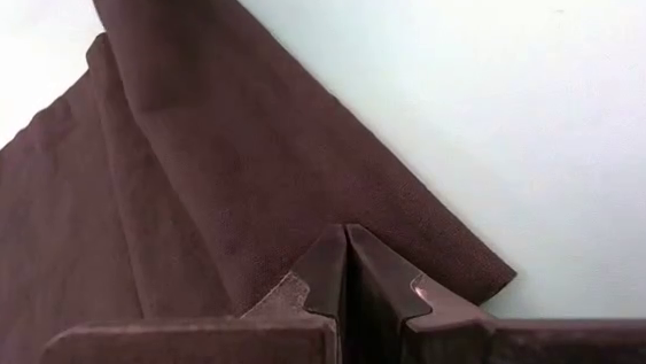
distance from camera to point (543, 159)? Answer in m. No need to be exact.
0.10 m
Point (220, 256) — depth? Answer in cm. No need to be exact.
13 cm
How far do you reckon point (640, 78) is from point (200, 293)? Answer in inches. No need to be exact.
6 in
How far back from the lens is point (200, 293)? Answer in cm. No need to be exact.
14 cm
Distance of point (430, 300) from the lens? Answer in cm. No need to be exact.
6 cm
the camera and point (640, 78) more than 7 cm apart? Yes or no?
yes
